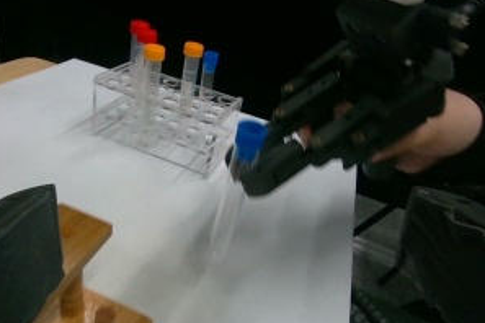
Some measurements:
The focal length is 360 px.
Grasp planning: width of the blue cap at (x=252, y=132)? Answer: That'd be about 1.5 cm.
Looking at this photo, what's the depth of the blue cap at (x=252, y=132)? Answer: Somewhere near 19.3 cm.
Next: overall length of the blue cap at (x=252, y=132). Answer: Roughly 2.3 cm at its longest.
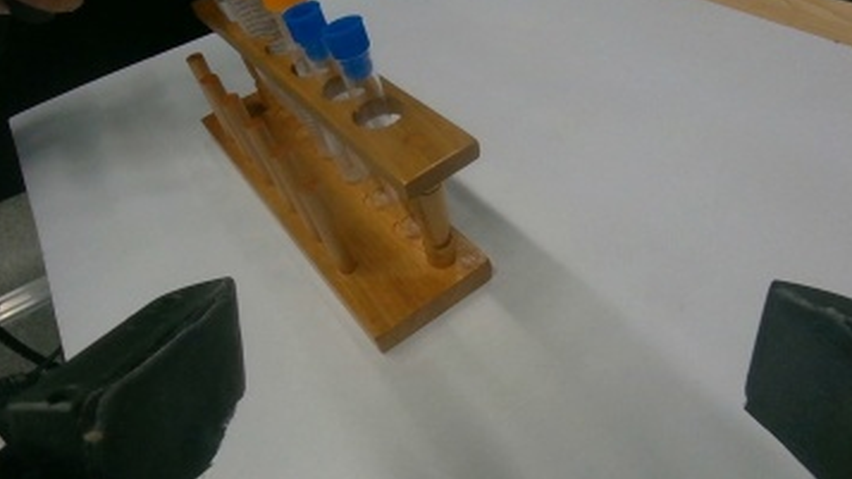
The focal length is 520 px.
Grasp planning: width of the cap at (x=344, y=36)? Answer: That'd be about 1.4 cm.
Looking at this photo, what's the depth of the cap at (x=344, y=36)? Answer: Somewhere near 19.1 cm.
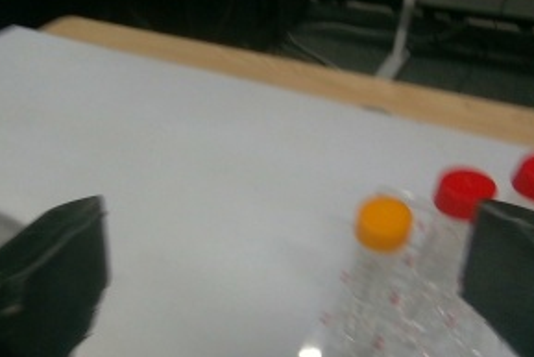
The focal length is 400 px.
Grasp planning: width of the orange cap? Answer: That'd be about 2.0 cm.
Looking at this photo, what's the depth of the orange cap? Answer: Somewhere near 15.0 cm.
